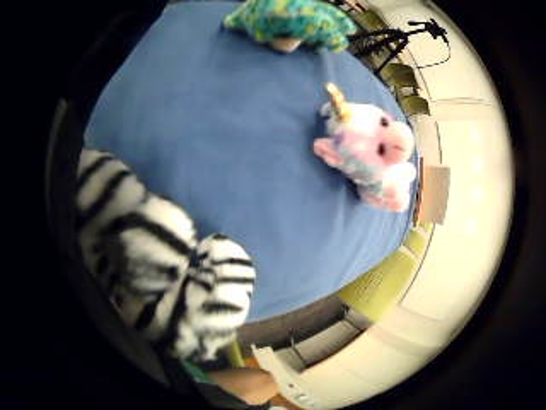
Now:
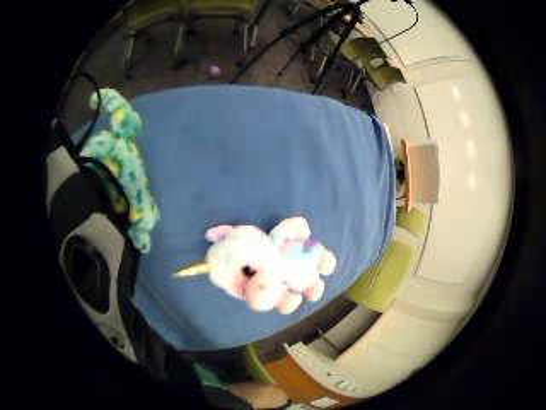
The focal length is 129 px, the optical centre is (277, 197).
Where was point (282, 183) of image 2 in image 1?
hidden
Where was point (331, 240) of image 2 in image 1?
hidden
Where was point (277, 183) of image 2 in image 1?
hidden
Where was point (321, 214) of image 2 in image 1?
hidden
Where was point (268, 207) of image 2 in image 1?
hidden
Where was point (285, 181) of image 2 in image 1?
hidden
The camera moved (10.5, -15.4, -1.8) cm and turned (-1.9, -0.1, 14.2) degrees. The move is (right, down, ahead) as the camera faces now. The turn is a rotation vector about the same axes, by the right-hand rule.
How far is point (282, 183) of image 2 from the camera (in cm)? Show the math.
Same point in image 1: hidden, so can't triangulate
Depth by eye ~ 16.3 cm
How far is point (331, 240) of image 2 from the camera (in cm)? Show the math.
Same point in image 1: hidden, so can't triangulate
Depth by eye ~ 21.3 cm
